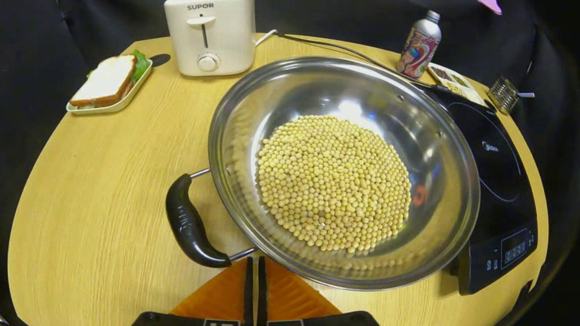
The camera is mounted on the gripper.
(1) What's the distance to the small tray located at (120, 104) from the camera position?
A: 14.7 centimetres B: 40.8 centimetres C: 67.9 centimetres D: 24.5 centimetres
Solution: D: 24.5 centimetres
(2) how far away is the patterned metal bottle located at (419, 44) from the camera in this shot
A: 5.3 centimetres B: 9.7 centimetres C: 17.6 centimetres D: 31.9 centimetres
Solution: D: 31.9 centimetres
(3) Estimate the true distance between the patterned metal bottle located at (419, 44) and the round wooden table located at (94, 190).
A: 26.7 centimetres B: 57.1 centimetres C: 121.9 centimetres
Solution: B: 57.1 centimetres
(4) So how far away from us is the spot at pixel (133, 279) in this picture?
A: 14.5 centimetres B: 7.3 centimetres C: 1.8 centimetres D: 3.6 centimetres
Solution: A: 14.5 centimetres
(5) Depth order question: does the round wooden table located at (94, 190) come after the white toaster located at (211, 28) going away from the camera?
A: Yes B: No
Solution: B: No
